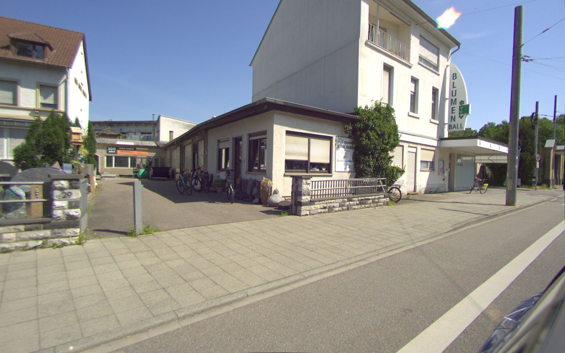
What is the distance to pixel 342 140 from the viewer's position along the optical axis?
499 inches

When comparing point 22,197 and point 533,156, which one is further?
point 533,156

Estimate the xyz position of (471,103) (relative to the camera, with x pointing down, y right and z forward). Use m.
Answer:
(-4.34, 12.46, 18.88)

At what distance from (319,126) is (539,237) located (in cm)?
739

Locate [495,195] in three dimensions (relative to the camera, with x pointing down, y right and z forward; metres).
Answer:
(1.35, 13.78, 18.61)

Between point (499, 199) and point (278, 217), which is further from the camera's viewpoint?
point (499, 199)

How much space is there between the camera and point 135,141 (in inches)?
1407

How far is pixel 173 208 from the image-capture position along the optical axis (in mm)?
8663

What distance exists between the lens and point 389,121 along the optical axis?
15169 mm

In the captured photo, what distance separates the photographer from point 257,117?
10.1m

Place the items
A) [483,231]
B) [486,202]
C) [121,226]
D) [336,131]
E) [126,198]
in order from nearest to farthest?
[121,226] → [483,231] → [126,198] → [336,131] → [486,202]

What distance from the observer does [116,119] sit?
40146 mm

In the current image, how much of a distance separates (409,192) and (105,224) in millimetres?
15199

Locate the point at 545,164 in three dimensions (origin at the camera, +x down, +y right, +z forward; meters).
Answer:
(-0.87, 29.56, 32.40)

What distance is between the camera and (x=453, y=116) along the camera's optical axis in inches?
751

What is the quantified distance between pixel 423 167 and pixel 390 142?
17.8ft

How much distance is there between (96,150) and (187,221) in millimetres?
29385

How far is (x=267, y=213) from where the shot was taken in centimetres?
819

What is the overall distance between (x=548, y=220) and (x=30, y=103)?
33.7 meters

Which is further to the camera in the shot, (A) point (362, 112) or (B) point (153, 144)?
(B) point (153, 144)

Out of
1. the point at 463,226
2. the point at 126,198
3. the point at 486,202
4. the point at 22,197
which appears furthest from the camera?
the point at 486,202

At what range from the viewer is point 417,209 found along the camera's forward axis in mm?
10707

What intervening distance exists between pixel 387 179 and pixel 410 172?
527 centimetres
